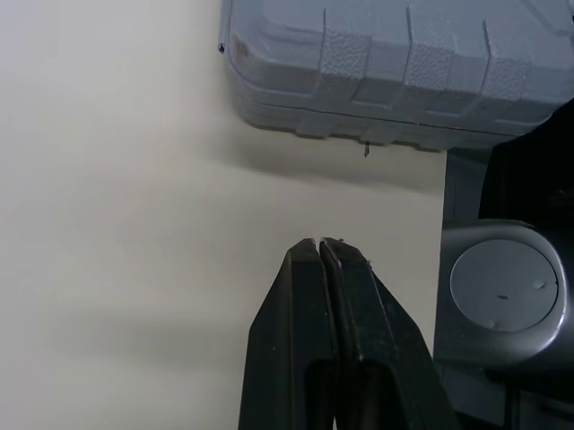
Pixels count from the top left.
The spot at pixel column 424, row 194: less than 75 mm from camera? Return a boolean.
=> false
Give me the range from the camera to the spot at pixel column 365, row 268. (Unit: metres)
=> 0.073
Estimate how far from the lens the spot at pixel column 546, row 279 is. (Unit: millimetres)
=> 230
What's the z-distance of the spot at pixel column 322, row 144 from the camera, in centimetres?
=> 13.8
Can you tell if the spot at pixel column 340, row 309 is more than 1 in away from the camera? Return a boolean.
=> true
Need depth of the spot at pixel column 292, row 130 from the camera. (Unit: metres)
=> 0.134
